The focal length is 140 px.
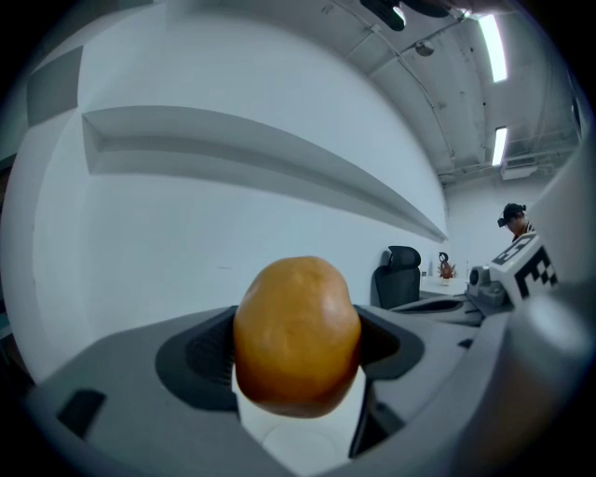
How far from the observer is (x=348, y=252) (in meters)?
0.692

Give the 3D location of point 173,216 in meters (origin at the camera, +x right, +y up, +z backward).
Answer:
(-0.373, 0.065, -0.339)

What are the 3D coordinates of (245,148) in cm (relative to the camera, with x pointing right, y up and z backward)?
(-19.1, 32.7, -44.3)

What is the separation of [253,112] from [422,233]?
2096 millimetres

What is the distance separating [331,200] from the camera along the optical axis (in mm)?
645

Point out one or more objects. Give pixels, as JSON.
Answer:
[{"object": "headset", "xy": [510, 212]}, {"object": "food", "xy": [296, 334]}]

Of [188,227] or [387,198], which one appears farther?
[387,198]

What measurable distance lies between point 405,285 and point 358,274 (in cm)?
46.6

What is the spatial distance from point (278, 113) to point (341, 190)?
0.461 metres

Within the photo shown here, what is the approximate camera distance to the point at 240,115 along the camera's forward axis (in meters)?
0.297

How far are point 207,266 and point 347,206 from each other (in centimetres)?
67.9

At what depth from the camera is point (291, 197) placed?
0.541 metres

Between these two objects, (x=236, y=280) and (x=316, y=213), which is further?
(x=316, y=213)

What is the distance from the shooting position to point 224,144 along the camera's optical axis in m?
0.411

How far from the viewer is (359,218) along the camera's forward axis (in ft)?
2.466

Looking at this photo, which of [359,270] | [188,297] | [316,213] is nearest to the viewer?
[188,297]

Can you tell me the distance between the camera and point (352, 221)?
2.353ft

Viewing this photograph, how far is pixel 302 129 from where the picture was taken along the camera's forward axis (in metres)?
0.396
